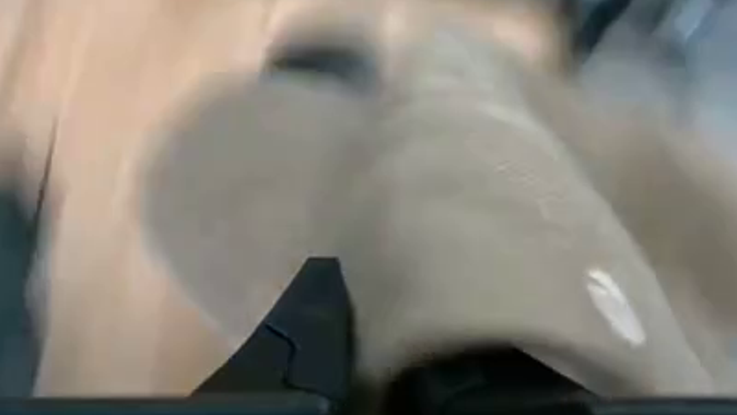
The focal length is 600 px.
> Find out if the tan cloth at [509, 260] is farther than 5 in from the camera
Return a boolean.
False
